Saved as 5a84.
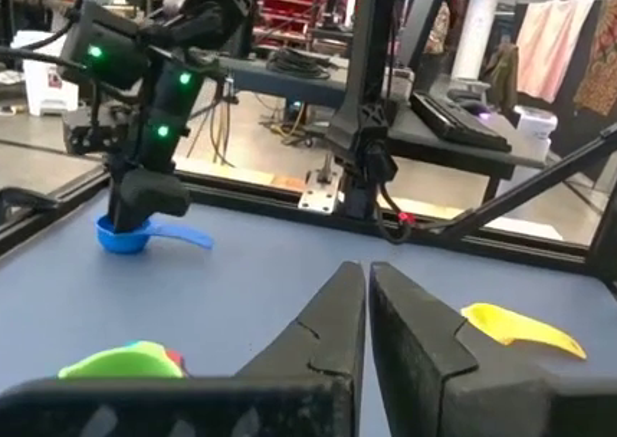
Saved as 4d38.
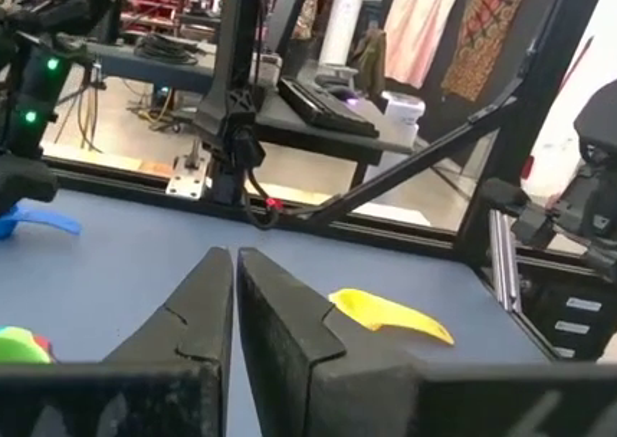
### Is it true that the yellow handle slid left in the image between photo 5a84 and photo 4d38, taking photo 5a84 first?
yes

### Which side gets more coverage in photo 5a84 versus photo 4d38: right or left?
left

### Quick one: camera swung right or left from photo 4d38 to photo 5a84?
left

